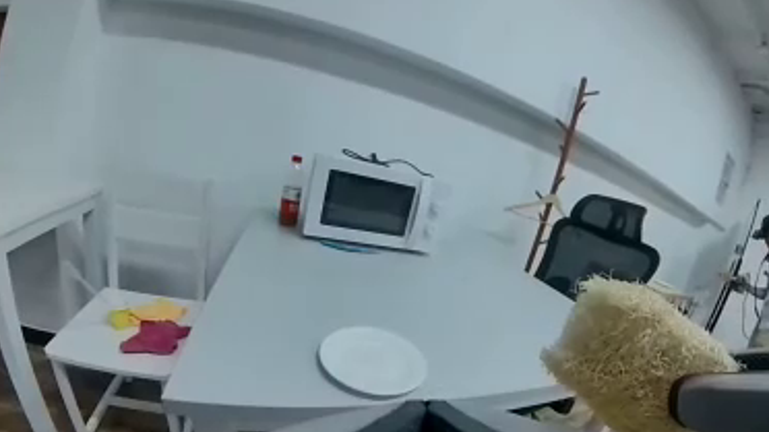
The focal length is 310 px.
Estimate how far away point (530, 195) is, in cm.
173.5
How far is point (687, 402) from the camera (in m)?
0.100
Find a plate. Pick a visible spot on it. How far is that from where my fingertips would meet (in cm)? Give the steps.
Where the fingertips would meet: pixel (444, 396), depth: about 11.0 cm
Plate: pixel (375, 362), depth: about 42.1 cm
Forward = object depth - fingertip depth = 42.1 - 11.0 = 31.1 cm
Right of the fingertips: about -7.5 cm
Down from the fingertips: about 10.1 cm
Total distance = sqrt(forward^2 + right^2 + down^2) = sqrt(31.1^2 + (-7.5)^2 + 10.1^2) = 33.5 cm
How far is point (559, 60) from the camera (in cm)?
138.4
